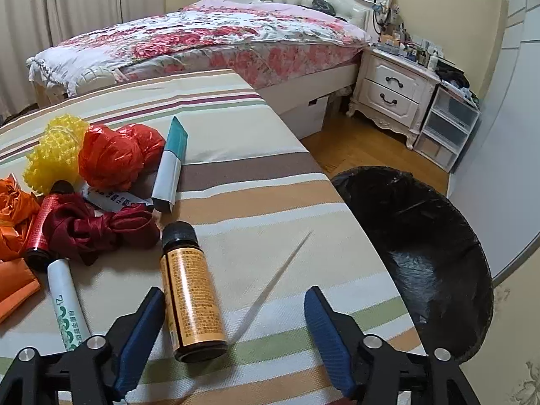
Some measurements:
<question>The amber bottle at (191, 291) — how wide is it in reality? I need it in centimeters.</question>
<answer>2.2</answer>
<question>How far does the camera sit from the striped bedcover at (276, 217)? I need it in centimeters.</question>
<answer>16.2</answer>
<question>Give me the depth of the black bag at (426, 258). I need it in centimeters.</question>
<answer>31.6</answer>
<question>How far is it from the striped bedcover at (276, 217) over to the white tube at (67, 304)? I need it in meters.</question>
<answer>0.134</answer>
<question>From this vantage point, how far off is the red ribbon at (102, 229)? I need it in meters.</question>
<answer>0.129</answer>
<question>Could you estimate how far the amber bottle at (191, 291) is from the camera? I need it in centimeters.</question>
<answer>10.4</answer>
